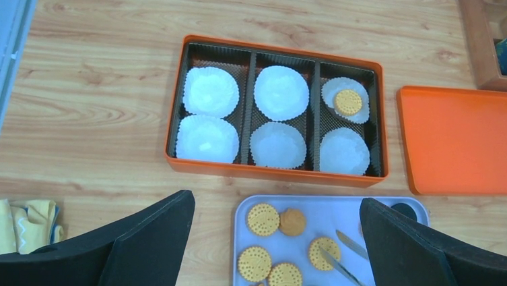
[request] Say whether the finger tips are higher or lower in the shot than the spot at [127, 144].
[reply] lower
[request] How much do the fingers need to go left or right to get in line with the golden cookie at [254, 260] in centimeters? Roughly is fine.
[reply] left by 3 cm
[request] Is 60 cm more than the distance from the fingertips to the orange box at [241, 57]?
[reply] yes
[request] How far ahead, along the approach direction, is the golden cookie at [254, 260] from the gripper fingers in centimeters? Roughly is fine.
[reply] 8 cm
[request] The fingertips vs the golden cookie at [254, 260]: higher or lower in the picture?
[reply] higher
